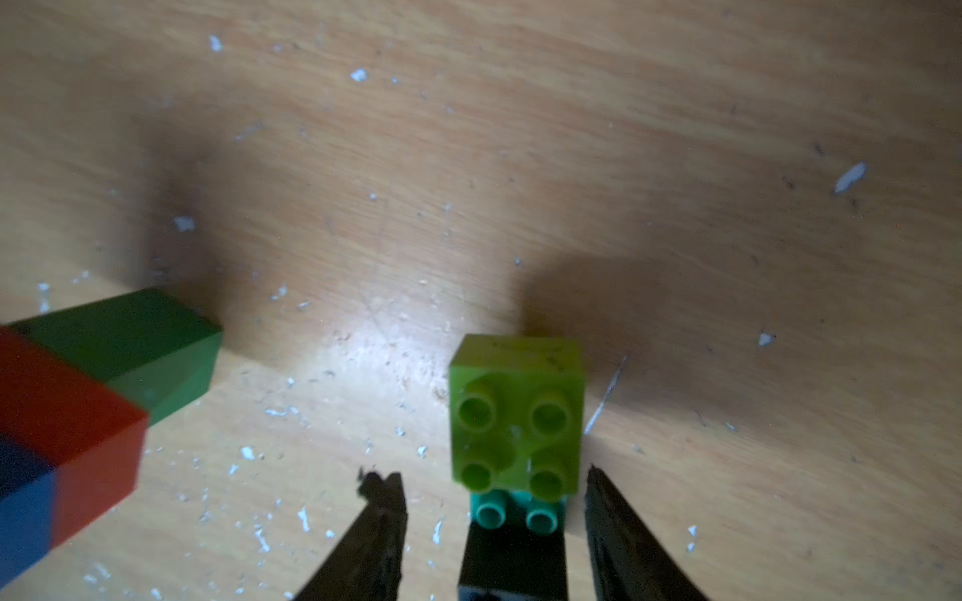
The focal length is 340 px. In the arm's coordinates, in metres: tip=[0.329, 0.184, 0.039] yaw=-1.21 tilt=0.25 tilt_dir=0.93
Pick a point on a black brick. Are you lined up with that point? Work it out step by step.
Black brick: pixel (513, 563)
Going straight down, the gripper lands at: (500, 424)
Error right in the picture ≈ 0.008 m
Error up in the picture ≈ -0.022 m
Picture right, in the arm's axes = (cos(yaw), sin(yaw)) = (cos(-1.21), sin(-1.21)) = (0.353, -0.936)
Picture up, in the arm's axes = (-sin(yaw), cos(yaw)) = (0.936, 0.353)
Move = error right · picture right + error up · picture up = 0.008 · (0.353, -0.936) + (-0.022) · (0.936, 0.353) = (-0.018, -0.015) m
Goal = tip + move = (0.329, 0.184) + (-0.018, -0.015) = (0.311, 0.169) m
Distance to move = √((-0.018)² + (-0.015)²) = 0.023 m
Lined up (within 0.02 m)? 0.023 ≥ 0.02, so no
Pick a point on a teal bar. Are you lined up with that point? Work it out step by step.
Teal bar: pixel (516, 516)
Going straight down, the gripper lands at: (500, 424)
Error right in the picture ≈ 0.008 m
Error up in the picture ≈ -0.016 m
Picture right, in the arm's axes = (cos(yaw), sin(yaw)) = (cos(-1.21), sin(-1.21)) = (0.353, -0.936)
Picture up, in the arm's axes = (-sin(yaw), cos(yaw)) = (0.936, 0.353)
Move = error right · picture right + error up · picture up = 0.008 · (0.353, -0.936) + (-0.016) · (0.936, 0.353) = (-0.012, -0.013) m
Goal = tip + move = (0.329, 0.184) + (-0.012, -0.013) = (0.317, 0.171) m
Distance to move = √((-0.012)² + (-0.013)²) = 0.018 m
Lined up (within 0.02 m)? 0.018 < 0.02, so yes
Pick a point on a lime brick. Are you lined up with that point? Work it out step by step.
Lime brick: pixel (516, 412)
Going straight down, the gripper lands at: (500, 424)
Error right in the picture ≈ 0.008 m
Error up in the picture ≈ 0.030 m
Picture right, in the arm's axes = (cos(yaw), sin(yaw)) = (cos(-1.21), sin(-1.21)) = (0.353, -0.936)
Picture up, in the arm's axes = (-sin(yaw), cos(yaw)) = (0.936, 0.353)
Move = error right · picture right + error up · picture up = 0.008 · (0.353, -0.936) + 0.030 · (0.936, 0.353) = (0.031, 0.003) m
Goal = tip + move = (0.329, 0.184) + (0.031, 0.003) = (0.360, 0.187) m
Distance to move = √(0.031² + 0.003²) = 0.031 m
Lined up (within 0.02 m)? 0.031 ≥ 0.02, so no
